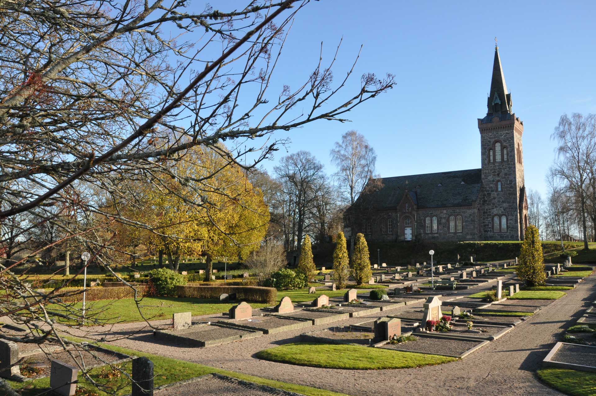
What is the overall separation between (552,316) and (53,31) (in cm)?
1993

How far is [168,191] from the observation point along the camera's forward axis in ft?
16.5

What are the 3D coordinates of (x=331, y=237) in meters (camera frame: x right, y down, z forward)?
(4.50, 5.27, 57.88)

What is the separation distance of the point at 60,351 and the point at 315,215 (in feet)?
138

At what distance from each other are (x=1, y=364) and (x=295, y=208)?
44.5 m

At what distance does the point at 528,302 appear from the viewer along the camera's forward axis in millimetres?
22609

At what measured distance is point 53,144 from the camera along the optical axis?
4.08 metres

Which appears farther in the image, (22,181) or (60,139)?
(22,181)

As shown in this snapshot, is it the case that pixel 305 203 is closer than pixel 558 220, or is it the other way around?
pixel 305 203

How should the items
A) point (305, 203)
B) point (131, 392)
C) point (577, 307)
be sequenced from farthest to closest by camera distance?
point (305, 203) > point (577, 307) > point (131, 392)

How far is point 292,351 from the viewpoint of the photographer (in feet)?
41.9

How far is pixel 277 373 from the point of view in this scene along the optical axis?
423 inches

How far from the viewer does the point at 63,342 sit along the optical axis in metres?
3.47

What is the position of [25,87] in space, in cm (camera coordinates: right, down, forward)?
(-239, -97, 377)

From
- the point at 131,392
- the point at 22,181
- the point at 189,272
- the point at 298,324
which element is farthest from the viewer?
the point at 189,272

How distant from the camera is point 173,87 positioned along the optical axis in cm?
412

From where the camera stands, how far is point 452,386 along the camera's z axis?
9406 millimetres

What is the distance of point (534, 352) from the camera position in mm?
12211

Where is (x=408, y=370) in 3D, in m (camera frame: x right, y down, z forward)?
(2.76, 4.30, 10.67)

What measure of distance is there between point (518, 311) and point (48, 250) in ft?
66.0

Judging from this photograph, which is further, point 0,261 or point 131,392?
point 131,392

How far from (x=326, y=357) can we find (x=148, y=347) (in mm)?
6014

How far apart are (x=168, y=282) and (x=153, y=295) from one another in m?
1.33
